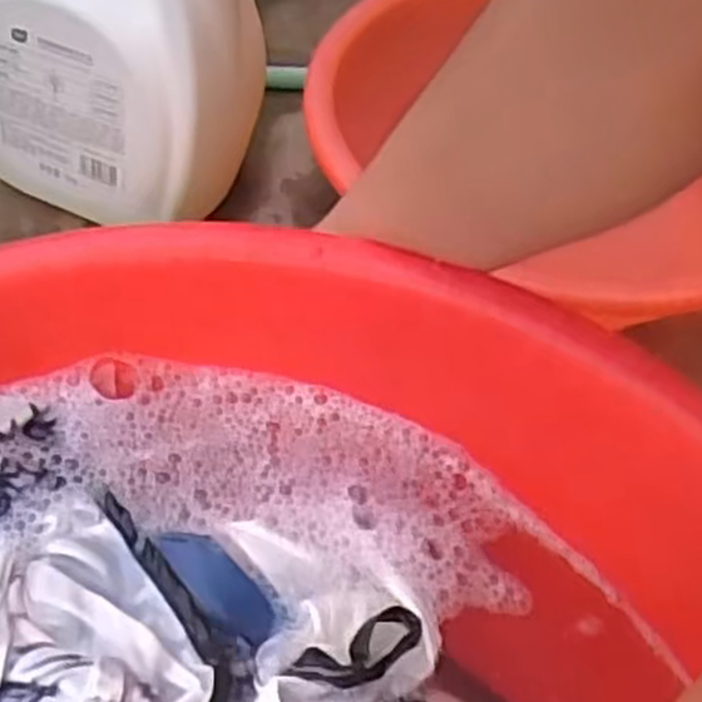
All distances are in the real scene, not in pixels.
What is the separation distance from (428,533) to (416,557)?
1.6 centimetres

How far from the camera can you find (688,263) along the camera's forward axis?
0.586 m

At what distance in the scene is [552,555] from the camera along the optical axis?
50.0 centimetres

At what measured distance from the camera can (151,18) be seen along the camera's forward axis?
23.25 inches

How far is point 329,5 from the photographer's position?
0.947 m

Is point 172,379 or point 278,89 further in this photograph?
point 278,89

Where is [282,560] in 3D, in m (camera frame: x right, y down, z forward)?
(-0.033, 0.099, 0.454)

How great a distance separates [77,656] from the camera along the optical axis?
391 millimetres

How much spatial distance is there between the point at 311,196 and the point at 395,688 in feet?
1.404

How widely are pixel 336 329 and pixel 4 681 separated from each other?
0.223m

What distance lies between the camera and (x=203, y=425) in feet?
1.612

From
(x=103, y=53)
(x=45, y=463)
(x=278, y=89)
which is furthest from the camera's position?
(x=278, y=89)

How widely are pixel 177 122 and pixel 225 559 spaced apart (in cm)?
34.4

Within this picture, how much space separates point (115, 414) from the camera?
480mm

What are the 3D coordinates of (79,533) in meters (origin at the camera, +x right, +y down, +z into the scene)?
(-0.128, 0.086, 0.441)

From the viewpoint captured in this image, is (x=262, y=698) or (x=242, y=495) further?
(x=242, y=495)

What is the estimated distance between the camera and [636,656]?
0.473m

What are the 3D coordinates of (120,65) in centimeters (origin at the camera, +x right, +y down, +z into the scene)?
(-15.3, -19.0, 60.2)

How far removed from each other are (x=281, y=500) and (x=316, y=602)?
0.178 feet

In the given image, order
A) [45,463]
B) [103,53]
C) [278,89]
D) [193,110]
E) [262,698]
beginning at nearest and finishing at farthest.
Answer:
[262,698] < [45,463] < [103,53] < [193,110] < [278,89]

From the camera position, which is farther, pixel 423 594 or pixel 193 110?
pixel 193 110

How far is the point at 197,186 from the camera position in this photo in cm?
70.3

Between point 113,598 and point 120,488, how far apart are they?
0.183ft
